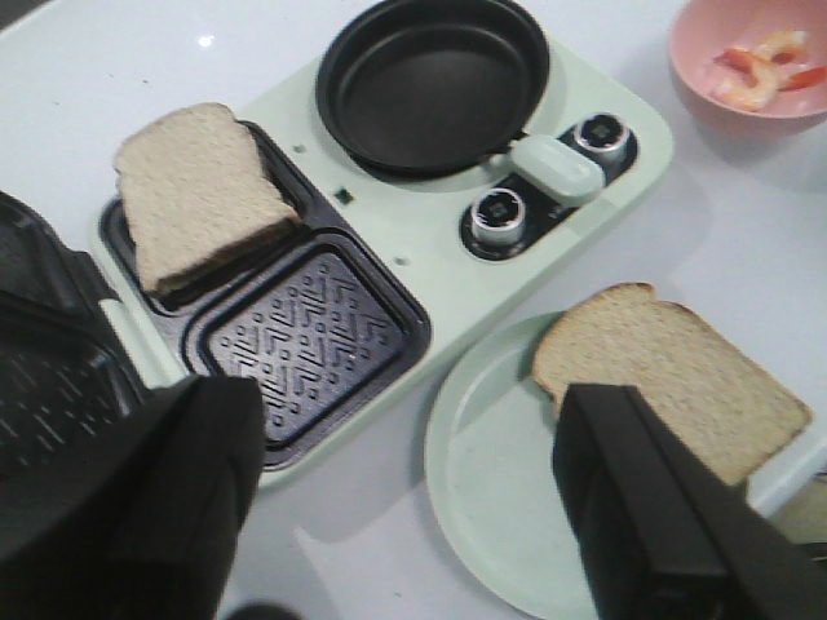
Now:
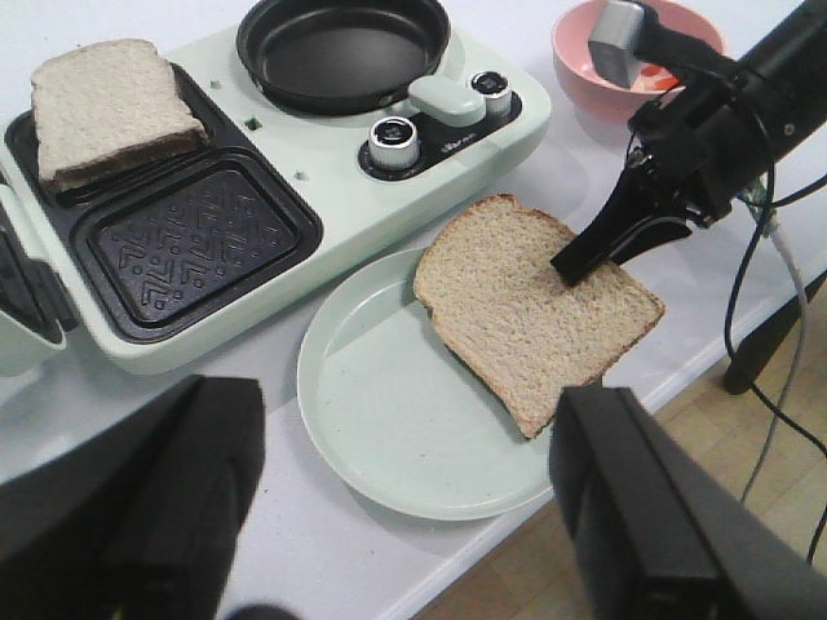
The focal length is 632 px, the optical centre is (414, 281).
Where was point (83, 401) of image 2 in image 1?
hidden
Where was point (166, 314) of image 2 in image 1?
[287, 432]
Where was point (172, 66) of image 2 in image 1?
[252, 131]
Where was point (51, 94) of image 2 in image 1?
[136, 183]
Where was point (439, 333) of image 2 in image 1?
hidden
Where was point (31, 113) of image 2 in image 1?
[121, 202]
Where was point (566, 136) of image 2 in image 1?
[685, 154]
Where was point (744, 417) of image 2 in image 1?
out of view
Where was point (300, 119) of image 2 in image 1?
[392, 185]
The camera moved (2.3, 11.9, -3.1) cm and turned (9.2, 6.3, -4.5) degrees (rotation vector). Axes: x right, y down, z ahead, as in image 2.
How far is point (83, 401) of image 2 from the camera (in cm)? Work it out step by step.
Same point in image 1: hidden, so can't triangulate
Depth ≈ 39.9 cm
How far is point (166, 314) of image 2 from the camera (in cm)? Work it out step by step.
Same point in image 1: (287, 432)
Lens distortion: small
Corrected for the turn = (287, 432) rotated by (-9.2, -6.3, 4.5) degrees = (187, 537)
Disparity in y = 537 - 314 = 223 px
Pixels from centre = 537 - 281 = 256 px
Depth = (focal length · move down - pixels from centre · move ahead) / disparity = (632 · 11.9 - 256 · (-3.1)) / 223 = (7520.8 - (-793.6)) / 223 = 8314.4 / 223 = 37.3 cm
